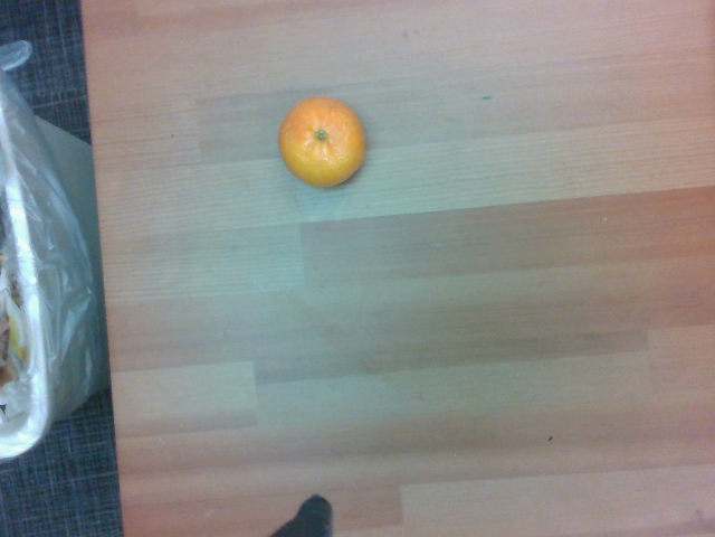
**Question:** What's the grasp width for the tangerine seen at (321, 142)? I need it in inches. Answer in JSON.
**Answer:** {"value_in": 2.0}

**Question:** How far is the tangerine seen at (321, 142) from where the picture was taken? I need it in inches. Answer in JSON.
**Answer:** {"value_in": 15.4}

